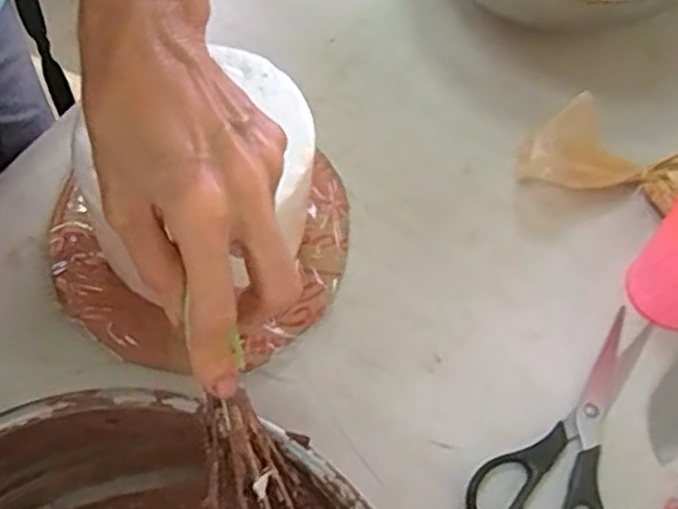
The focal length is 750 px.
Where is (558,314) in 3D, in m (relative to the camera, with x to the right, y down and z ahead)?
(0.132, 0.037, 0.479)

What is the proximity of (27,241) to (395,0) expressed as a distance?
333mm

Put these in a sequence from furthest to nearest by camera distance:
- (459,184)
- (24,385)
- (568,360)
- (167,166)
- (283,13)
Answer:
(283,13) > (459,184) > (568,360) > (24,385) > (167,166)

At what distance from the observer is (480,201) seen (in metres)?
0.508

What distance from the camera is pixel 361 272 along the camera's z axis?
0.476m

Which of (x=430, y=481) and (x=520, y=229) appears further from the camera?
(x=520, y=229)

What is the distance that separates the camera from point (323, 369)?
0.439 m

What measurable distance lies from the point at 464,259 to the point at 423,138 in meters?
0.090

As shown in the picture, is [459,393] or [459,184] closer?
[459,393]

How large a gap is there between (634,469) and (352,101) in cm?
28.3

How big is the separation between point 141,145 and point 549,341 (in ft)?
0.974

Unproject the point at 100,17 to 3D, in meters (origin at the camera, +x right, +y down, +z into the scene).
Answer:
(-0.089, -0.088, 0.270)

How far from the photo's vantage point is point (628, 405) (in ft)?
1.488

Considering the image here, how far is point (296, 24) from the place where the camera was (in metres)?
0.556

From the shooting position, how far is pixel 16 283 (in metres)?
0.442

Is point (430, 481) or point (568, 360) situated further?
point (568, 360)

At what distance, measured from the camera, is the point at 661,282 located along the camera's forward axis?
0.451m

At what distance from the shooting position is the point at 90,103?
27.0cm

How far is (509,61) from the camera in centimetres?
57.7

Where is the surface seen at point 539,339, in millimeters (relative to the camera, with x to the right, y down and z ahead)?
(118, 51, 469)

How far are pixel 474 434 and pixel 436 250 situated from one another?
0.118m

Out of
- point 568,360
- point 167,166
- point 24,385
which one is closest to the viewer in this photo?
point 167,166

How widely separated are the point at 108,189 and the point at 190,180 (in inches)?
1.66
